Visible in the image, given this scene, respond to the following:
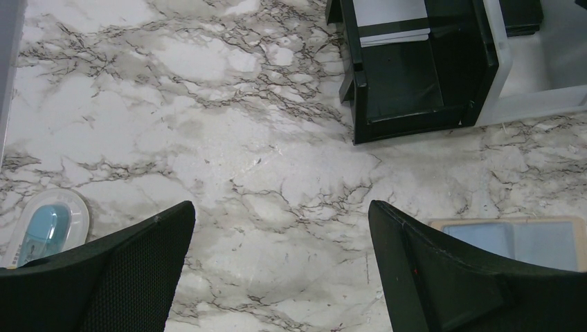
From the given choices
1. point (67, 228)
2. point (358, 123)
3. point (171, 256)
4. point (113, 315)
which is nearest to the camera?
point (113, 315)

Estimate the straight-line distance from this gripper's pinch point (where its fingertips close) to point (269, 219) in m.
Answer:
0.167

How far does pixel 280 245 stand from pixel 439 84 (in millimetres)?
241

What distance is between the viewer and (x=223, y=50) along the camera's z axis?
328 mm

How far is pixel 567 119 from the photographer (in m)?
0.321

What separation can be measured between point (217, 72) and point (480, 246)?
0.331 m

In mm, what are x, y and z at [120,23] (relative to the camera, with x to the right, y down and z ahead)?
(-196, -163, 330)

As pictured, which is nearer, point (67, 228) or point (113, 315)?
point (113, 315)

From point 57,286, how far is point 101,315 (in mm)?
19

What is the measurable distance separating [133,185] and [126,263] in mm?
258

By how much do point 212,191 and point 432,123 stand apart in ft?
0.758

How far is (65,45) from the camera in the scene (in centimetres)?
32.8

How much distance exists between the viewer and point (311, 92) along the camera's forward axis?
12.74 inches

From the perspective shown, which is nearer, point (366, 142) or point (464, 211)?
point (366, 142)

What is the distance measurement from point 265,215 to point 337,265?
90 mm

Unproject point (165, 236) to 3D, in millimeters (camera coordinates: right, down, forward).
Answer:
(-50, 26, 114)

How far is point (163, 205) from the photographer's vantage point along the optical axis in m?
0.312

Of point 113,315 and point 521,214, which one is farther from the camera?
point 521,214

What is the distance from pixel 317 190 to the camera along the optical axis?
314mm

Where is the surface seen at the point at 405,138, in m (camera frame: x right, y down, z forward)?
(0.116, -0.033, 0.319)

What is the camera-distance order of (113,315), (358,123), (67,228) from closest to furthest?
1. (113,315)
2. (358,123)
3. (67,228)

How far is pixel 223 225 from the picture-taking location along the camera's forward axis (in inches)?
12.24

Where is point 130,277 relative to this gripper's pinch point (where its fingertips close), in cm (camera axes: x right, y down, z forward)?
(-4.3, 1.4, -6.0)

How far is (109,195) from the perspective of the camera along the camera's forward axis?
313 mm

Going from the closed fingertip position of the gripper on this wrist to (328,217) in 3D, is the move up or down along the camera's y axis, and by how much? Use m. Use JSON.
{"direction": "down", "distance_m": 0.031}

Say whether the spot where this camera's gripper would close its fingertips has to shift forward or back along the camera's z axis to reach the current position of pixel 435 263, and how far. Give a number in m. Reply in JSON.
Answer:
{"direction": "back", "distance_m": 0.067}

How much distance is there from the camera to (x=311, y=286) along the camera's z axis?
0.306 m
